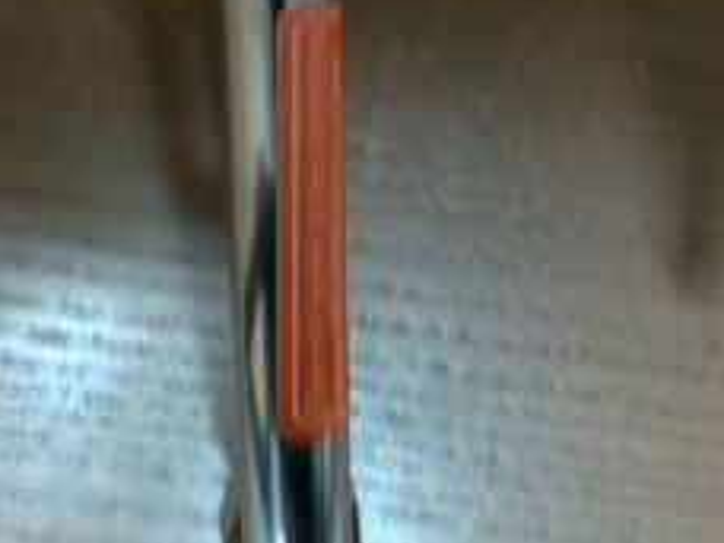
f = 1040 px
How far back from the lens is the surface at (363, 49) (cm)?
11 centimeters
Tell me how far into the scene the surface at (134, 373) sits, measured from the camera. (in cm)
12 centimeters
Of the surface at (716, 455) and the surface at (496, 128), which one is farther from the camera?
the surface at (716, 455)
